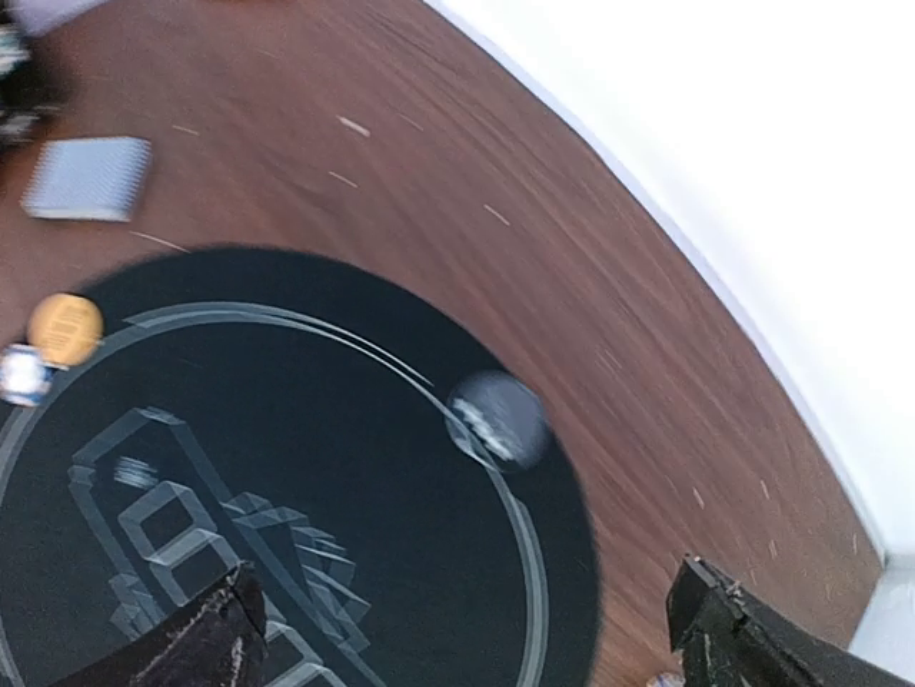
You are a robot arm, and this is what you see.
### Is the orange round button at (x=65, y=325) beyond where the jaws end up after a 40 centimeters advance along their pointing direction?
Nope.

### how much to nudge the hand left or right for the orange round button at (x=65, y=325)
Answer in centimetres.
That's 27.3 centimeters to the left.

